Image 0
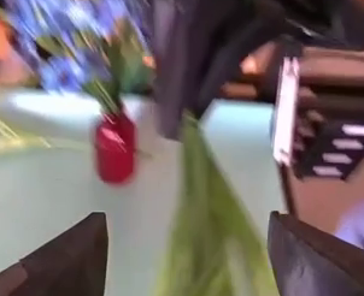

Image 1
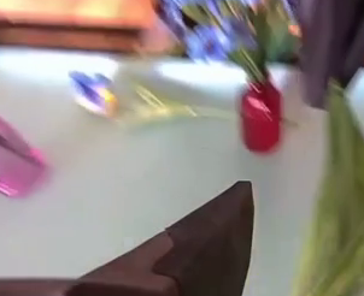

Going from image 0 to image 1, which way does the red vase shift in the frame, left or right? right
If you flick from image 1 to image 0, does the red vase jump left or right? left
